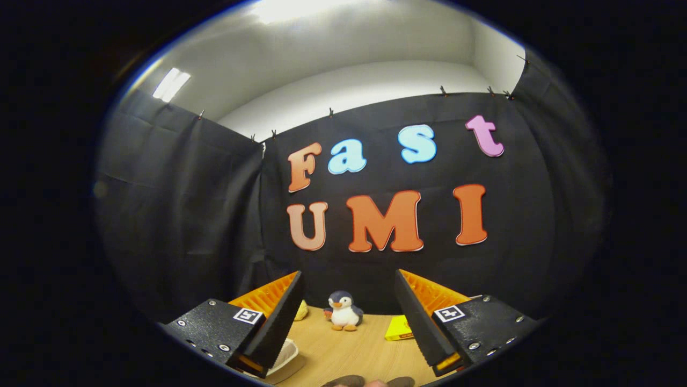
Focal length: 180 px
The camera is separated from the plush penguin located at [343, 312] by 23 in.
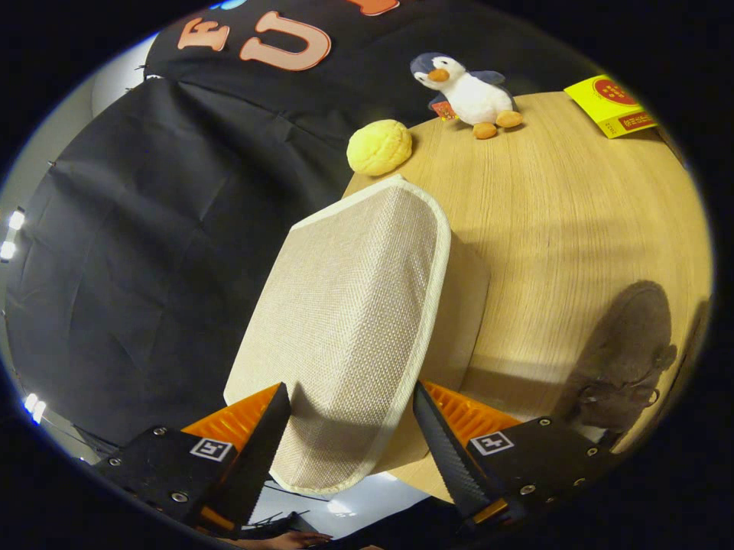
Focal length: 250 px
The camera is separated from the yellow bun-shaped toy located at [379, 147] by 19 in.
